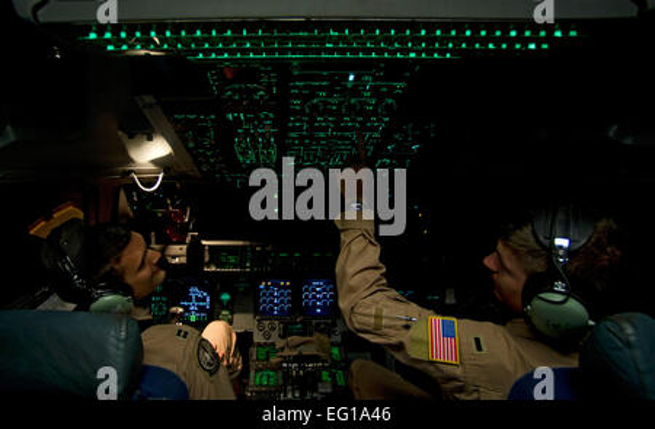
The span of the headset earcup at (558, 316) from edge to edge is 0.071 m.
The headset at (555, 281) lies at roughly 0.621 m from the camera.
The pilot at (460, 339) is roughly 0.460 m across.
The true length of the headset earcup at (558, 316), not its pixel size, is 0.101 m.
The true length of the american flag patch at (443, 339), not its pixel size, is 0.082 m.
